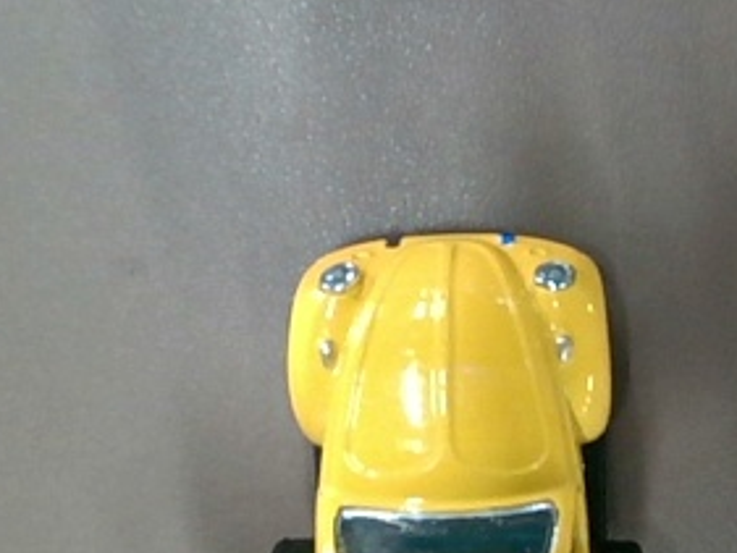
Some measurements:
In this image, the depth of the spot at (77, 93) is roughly 16.7cm.
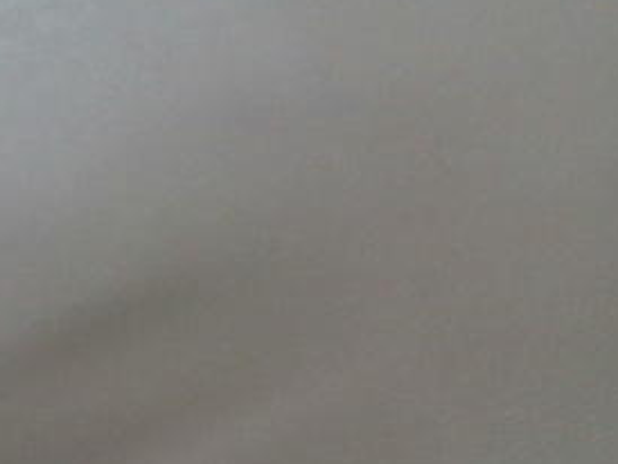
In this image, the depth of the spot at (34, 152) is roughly 48.5cm.
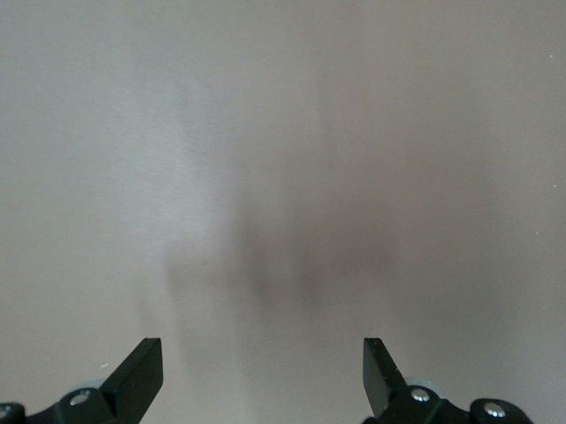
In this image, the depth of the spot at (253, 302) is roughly 24.6cm.
